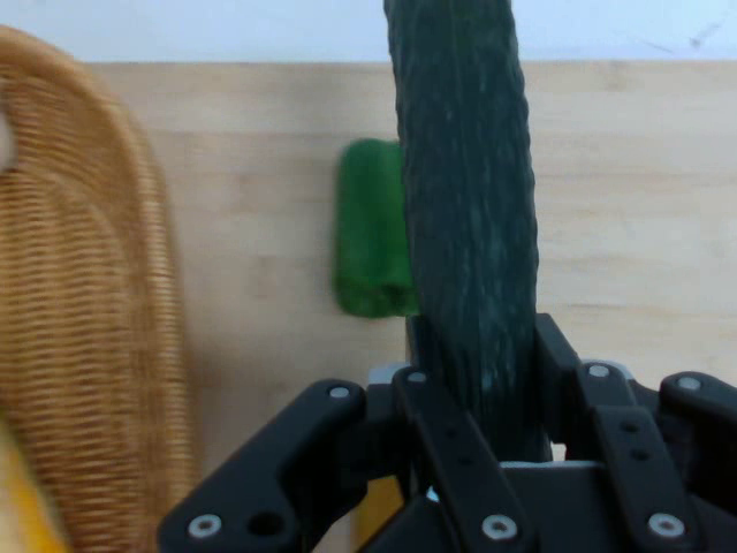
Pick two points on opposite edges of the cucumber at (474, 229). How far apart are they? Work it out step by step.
Physical size ~ 3.4 cm
Endpoints: (406, 234), (536, 225)
Size in the image = sqrt((536 - 406)**2 + (234 - 225)**2) = 130 px
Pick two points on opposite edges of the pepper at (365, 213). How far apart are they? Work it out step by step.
Physical size ~ 8.4 cm
Endpoints: (358, 139), (377, 318)
Size in the image = sqrt((377 - 358)**2 + (318 - 139)**2) = 180 px
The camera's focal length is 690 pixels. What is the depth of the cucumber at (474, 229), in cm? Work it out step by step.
Distance = focal length * physical size / size in the image = 690 * 3.4 / 130 = 18.0 cm
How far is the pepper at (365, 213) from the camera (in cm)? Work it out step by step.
Distance = focal length * physical size / size in the image = 690 * 8.4 / 180 = 32.2 cm
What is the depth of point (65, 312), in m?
0.346
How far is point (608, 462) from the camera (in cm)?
10.9
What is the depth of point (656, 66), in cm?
38.3
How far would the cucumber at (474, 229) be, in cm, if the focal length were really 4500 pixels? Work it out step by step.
Distance = focal length * physical size / size in the image = 4500 * 3.4 / 130 = 117.7 cm
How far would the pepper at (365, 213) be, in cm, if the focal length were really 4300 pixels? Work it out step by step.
Distance = focal length * physical size / size in the image = 4300 * 8.4 / 180 = 200.7 cm
